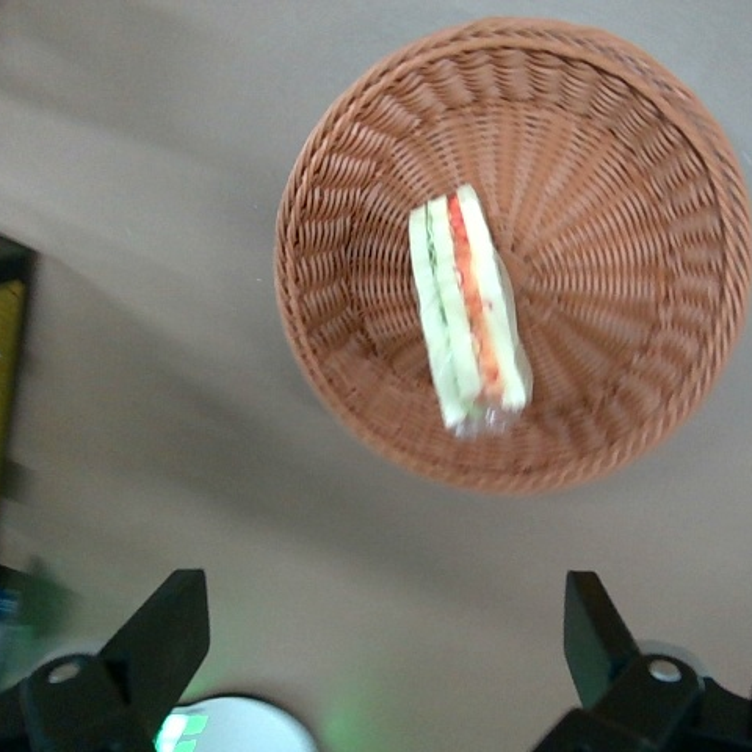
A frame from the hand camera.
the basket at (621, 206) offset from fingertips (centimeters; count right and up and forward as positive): 13.2, 12.7, 24.9
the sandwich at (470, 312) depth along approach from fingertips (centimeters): 19.9
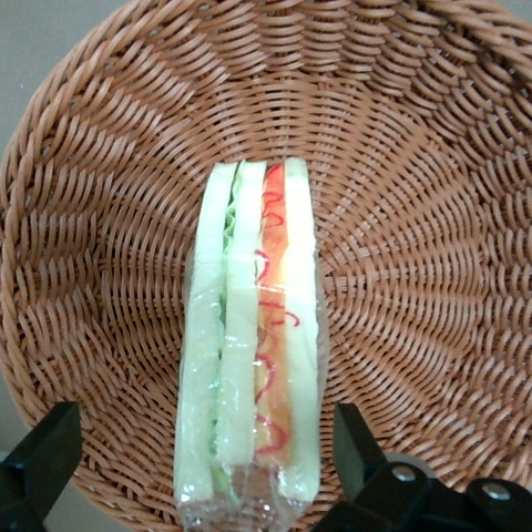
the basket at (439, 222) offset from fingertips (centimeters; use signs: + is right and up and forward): 11.7, 6.7, 7.6
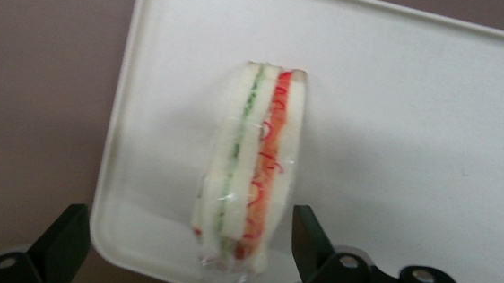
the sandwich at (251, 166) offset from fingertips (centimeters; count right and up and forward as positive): 3.2, 0.4, 4.7
